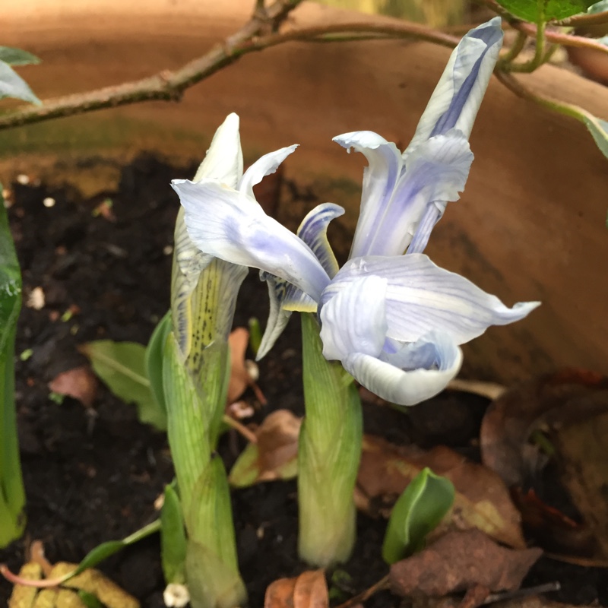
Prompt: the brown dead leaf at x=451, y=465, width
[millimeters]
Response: roughly 18 mm

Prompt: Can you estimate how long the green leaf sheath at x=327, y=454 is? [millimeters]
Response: roughly 49 mm

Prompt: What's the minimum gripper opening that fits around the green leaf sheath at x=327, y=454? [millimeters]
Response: roughly 12 mm

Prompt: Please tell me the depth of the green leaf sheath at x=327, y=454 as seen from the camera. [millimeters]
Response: roughly 178 mm

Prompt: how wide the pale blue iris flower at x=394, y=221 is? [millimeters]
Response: roughly 59 mm

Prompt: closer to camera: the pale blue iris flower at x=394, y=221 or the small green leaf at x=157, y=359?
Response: the pale blue iris flower

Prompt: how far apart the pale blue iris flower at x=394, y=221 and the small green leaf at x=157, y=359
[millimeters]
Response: roughly 61 mm

